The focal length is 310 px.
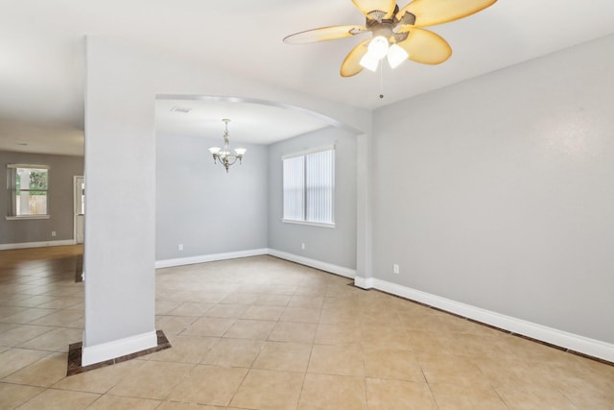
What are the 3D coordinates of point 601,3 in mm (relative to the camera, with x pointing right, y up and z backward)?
(1998, 1369, -2105)

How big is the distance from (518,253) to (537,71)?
1707 millimetres

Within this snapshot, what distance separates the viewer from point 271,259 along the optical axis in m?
6.57

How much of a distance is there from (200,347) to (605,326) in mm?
3379

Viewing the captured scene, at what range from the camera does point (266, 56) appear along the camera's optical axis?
9.22 feet

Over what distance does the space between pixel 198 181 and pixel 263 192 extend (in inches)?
59.1

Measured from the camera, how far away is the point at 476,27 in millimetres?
2357

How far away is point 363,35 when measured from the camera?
2.51m

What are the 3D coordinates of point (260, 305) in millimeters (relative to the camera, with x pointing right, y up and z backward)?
(-567, -1228, -3779)

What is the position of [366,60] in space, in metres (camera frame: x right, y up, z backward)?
(0.34, 0.84, -1.80)

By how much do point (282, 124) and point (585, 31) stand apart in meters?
3.86

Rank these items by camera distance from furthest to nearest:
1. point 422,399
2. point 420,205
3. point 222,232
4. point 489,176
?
point 222,232, point 420,205, point 489,176, point 422,399

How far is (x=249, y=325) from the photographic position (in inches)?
126

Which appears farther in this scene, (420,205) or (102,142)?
(420,205)

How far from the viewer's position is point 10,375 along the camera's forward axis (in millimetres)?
2271

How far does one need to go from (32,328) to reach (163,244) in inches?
109

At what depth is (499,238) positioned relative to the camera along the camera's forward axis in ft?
10.3

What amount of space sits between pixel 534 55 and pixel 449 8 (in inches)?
74.4

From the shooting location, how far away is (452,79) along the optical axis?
3.35m

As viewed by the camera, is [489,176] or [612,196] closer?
[612,196]

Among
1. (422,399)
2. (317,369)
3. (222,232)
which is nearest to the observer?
(422,399)

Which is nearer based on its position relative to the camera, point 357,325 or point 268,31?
point 268,31

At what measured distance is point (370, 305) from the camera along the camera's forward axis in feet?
12.4
